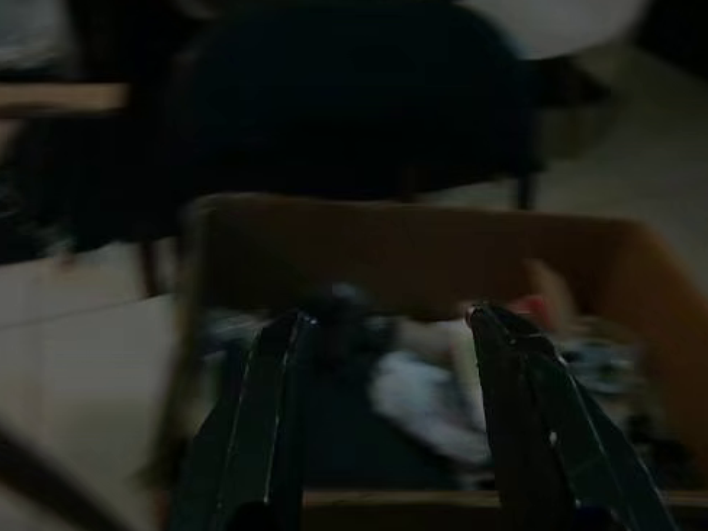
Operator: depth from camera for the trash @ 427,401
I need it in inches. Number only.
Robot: 20.8
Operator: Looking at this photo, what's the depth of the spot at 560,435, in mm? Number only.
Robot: 76
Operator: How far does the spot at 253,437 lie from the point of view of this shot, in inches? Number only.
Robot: 3.0
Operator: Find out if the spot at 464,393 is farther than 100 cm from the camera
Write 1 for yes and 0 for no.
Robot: 0
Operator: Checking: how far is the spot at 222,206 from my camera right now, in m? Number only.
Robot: 0.572
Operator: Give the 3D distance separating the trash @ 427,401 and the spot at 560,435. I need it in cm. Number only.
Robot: 46.4
